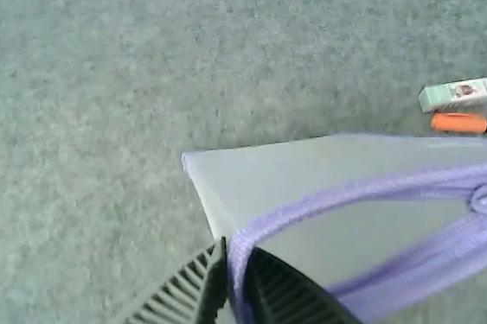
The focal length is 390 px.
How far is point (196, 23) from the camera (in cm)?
35.6
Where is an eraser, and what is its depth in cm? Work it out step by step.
Position in the image: (470, 92)
Edge pixels: (458, 81), (462, 105)
Span in the image = sqrt((462 - 458)**2 + (105 - 81)**2) = 24 px
Physical span ~ 1.9 cm
Distance = focal length * physical span / span in the image = 390 * 1.9 / 24 = 30.9 cm
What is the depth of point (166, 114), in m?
0.331
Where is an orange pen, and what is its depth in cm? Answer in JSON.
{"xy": [445, 121], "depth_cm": 31.4}
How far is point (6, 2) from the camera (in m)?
0.370
